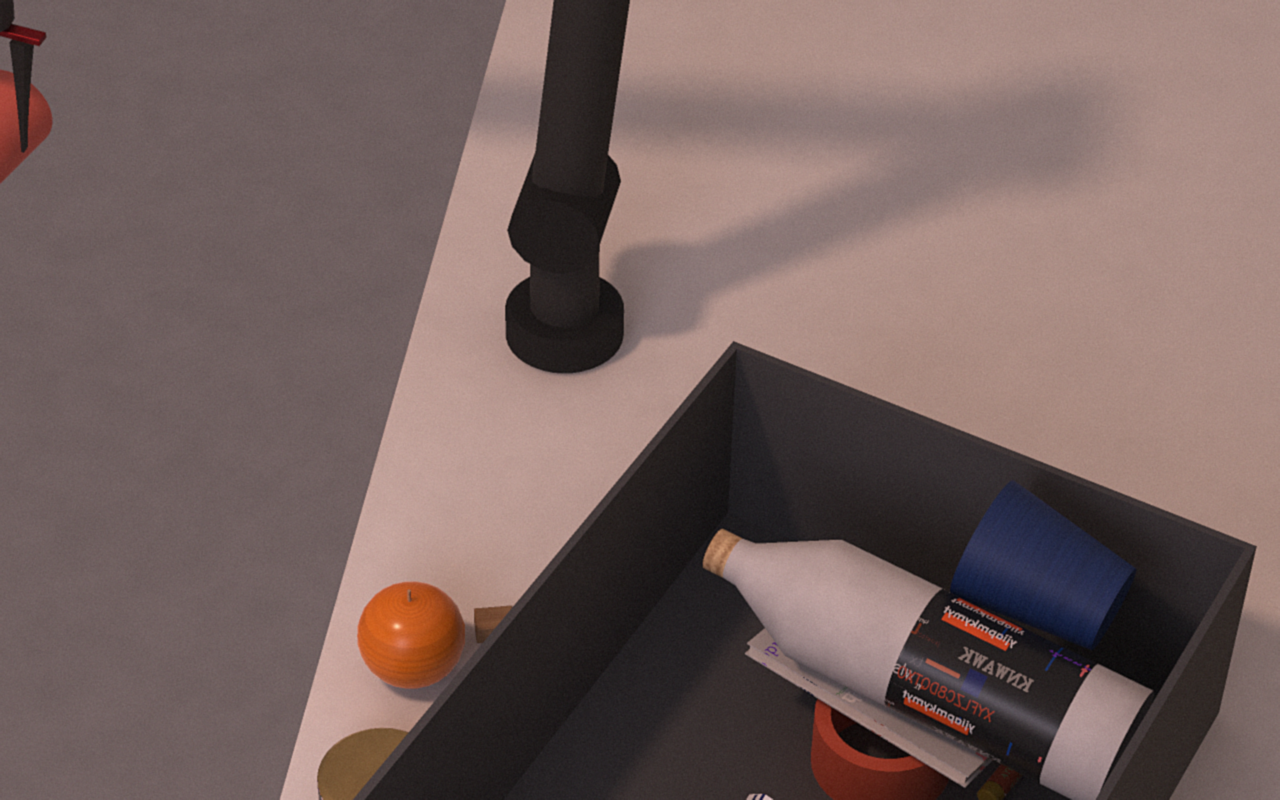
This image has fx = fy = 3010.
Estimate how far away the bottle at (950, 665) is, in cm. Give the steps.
Physical size: about 31.5 cm
Endpoints: (708, 547), (1124, 750)
Size in the image = sqrt((1124 - 708)^2 + (750 - 547)^2) = 463 px
Depth = focal length * physical size / size in the image = 3010 * 31.5 / 463 = 204.8 cm
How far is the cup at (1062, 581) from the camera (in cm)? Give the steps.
Physical size: about 10.8 cm
Endpoints: (974, 532), (1117, 611)
Size in the image = sqrt((1117 - 974)^2 + (611 - 532)^2) = 163 px
Depth = focal length * physical size / size in the image = 3010 * 10.8 / 163 = 199.4 cm
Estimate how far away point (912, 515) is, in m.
2.169
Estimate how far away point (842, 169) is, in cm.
258.0
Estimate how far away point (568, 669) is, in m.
2.088
